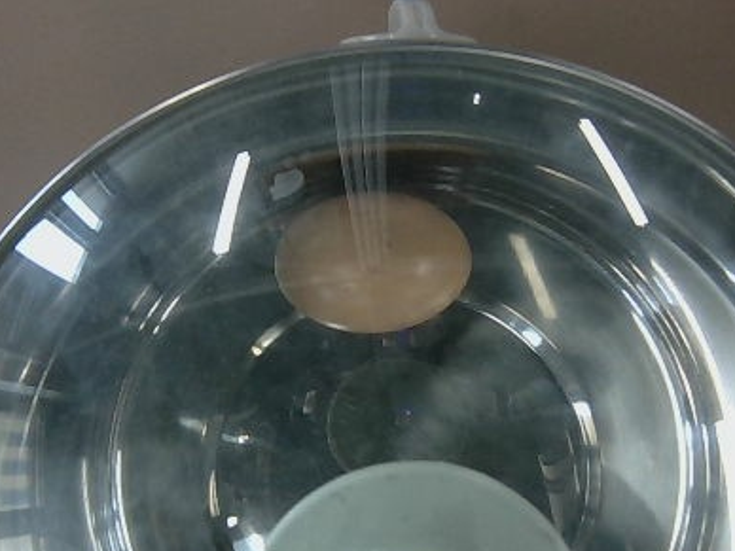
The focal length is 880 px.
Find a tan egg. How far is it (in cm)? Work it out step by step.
Location: (372, 264)
Edges: (275, 263), (470, 263)
Apparent size = 470 − 275 = 195 px
True size ≈ 5.8 cm
Distance = focal length × true size ÷ apparent size = 880 × 5.8 ÷ 195 = 26.2 cm
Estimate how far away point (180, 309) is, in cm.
26.6
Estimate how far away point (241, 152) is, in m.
0.215
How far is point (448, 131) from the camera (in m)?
0.211
